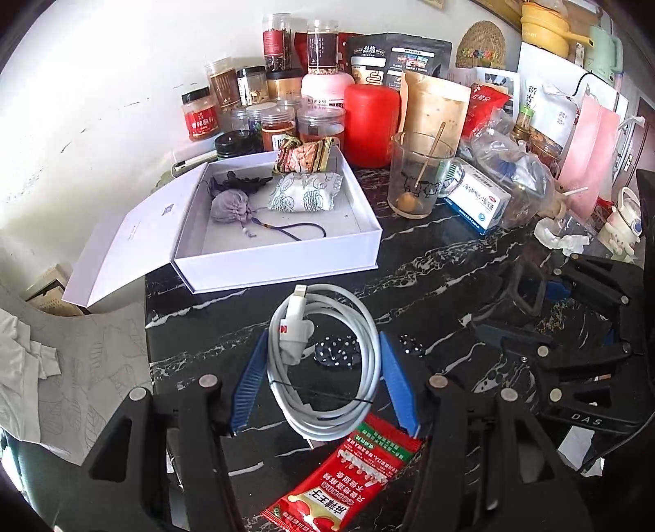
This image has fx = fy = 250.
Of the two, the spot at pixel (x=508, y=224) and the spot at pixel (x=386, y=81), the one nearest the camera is the spot at pixel (x=508, y=224).
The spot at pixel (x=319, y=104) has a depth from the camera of 41 cm.
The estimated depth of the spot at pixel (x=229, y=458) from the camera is 16 cm.
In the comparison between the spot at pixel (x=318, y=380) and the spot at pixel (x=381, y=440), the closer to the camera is the spot at pixel (x=381, y=440).
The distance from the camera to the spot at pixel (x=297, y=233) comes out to 33 cm.
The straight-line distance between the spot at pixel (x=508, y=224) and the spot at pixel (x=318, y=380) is 38 cm.
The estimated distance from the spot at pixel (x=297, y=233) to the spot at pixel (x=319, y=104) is 28 cm.
